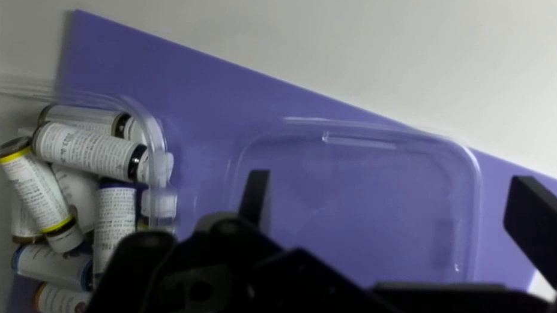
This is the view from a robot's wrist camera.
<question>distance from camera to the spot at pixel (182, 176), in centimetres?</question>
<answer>30.0 centimetres</answer>
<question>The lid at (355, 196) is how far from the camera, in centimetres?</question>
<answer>26.6 centimetres</answer>
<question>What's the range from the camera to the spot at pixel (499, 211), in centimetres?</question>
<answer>24.2 centimetres</answer>
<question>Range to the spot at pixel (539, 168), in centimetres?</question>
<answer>23.3 centimetres</answer>
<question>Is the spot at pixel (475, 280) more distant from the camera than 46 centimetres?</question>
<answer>no</answer>
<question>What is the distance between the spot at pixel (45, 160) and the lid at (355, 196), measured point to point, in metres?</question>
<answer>0.200 metres</answer>
